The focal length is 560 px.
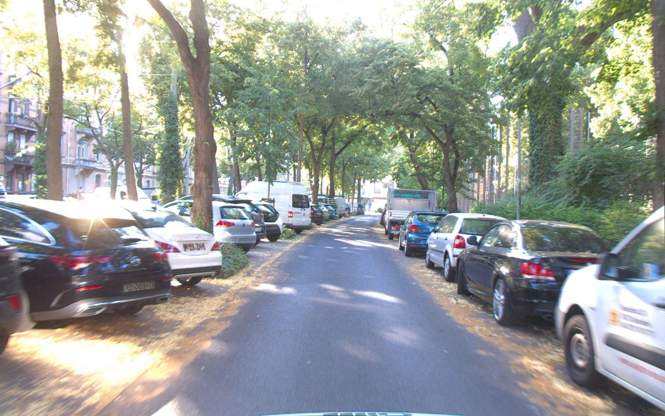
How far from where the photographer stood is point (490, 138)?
31265 mm

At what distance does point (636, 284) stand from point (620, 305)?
0.27 meters

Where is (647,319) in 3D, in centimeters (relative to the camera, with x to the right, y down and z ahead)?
(229, 81, 414)

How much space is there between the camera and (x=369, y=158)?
221ft

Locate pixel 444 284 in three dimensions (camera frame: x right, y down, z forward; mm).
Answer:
(2208, 1588, 11630)

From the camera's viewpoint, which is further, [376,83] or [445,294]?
[376,83]

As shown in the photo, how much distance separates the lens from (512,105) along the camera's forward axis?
41.9 feet

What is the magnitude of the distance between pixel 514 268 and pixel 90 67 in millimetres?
14166

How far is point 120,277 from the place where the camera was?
20.9ft

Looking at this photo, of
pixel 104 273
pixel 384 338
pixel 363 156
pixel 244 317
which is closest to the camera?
pixel 104 273

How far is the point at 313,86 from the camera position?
3371 centimetres

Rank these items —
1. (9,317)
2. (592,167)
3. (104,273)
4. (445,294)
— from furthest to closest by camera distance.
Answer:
(592,167) > (445,294) > (104,273) > (9,317)

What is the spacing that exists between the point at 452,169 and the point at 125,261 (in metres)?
36.6

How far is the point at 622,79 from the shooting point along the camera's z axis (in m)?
13.1

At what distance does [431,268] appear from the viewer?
578 inches

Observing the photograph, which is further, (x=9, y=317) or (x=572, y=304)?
(x=572, y=304)

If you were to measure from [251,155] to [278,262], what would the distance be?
9.96 metres

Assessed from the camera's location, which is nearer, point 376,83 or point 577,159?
point 577,159

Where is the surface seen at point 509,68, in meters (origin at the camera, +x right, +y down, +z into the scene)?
(4.02, -3.03, 13.10)

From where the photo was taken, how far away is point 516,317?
7.53m

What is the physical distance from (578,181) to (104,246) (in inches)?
538

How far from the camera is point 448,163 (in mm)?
35130

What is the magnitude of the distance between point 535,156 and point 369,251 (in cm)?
802
